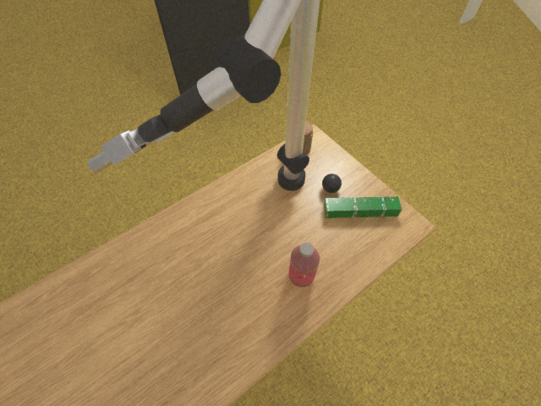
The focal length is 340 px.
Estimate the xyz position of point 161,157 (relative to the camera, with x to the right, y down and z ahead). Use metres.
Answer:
(-0.690, -0.287, 2.137)

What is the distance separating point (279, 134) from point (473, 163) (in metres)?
1.239

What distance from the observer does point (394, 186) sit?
2010mm

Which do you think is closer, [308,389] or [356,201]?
[356,201]

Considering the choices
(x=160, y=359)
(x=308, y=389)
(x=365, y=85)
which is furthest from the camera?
(x=365, y=85)

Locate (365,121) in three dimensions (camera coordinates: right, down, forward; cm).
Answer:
(65.4, -56.1, 231.7)

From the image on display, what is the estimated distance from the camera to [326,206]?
0.920m

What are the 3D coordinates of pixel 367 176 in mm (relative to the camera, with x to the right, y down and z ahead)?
(295, -81, 1025)

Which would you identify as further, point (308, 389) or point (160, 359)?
point (308, 389)

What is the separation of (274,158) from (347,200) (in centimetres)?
27.6

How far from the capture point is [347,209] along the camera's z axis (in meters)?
0.915

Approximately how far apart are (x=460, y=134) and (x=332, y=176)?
68.39 inches

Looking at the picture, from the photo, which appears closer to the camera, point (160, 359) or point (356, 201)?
point (160, 359)

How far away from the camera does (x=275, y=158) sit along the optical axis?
106.5cm

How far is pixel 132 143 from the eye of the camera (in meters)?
0.478

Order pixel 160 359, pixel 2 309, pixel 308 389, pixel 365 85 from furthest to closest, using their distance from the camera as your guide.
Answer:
pixel 365 85, pixel 308 389, pixel 2 309, pixel 160 359

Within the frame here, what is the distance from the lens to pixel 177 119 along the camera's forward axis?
1.611 ft

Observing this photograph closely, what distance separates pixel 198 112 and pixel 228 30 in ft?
6.375

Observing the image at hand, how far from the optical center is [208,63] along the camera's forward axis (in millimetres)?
2231

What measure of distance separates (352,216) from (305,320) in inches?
12.52

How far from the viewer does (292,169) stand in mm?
904

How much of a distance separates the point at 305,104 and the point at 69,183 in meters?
1.813

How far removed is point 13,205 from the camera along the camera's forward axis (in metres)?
1.937
